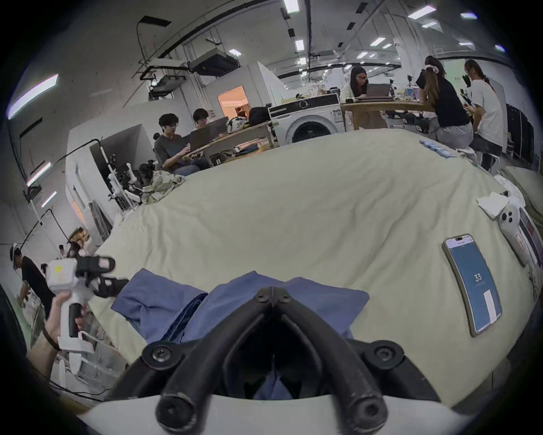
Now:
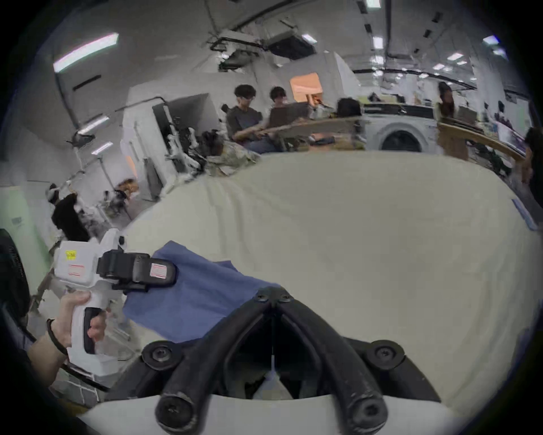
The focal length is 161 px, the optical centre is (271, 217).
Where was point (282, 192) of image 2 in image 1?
[192, 201]
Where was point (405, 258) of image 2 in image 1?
[261, 216]
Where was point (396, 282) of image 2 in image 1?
[249, 232]
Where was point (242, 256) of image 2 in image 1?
[160, 248]
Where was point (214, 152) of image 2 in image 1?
[150, 182]
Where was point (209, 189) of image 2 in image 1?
[145, 215]
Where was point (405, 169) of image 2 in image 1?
[296, 154]
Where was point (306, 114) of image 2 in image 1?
[226, 129]
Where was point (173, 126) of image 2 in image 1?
[110, 165]
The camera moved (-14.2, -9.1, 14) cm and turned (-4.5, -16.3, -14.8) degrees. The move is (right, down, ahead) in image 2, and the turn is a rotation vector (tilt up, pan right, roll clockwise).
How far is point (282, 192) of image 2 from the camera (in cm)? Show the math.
In image 1: (192, 201)
Lens distortion: too large to triangulate
Estimated depth ~ 51.1 cm
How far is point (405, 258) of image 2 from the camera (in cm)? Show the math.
In image 1: (261, 216)
Lens distortion: too large to triangulate
Estimated depth ~ 20.2 cm
